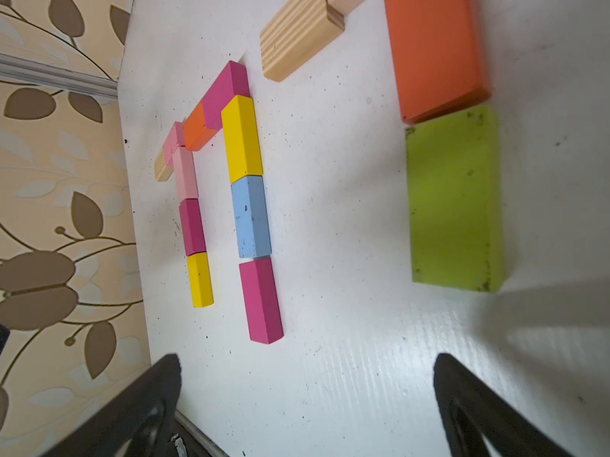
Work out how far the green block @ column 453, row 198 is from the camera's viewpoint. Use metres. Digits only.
0.097

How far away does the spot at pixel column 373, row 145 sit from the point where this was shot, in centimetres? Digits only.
13.4

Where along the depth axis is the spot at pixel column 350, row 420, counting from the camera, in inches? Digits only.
6.3

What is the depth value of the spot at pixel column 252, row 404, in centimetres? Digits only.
24.4

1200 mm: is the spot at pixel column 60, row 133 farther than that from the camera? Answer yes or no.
No.

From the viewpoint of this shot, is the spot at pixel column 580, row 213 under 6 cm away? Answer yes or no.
No.

